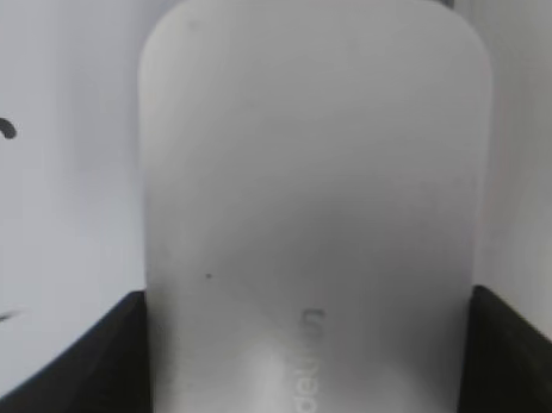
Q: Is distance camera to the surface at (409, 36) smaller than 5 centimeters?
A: no
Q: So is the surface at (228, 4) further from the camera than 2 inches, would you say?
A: yes
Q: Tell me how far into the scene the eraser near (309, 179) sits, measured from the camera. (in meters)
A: roughly 0.102 meters
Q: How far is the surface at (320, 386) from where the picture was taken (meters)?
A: roughly 0.109 meters
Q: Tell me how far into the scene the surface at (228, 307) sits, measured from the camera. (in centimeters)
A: roughly 10.7 centimeters
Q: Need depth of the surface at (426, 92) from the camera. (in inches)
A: roughly 3.9 inches
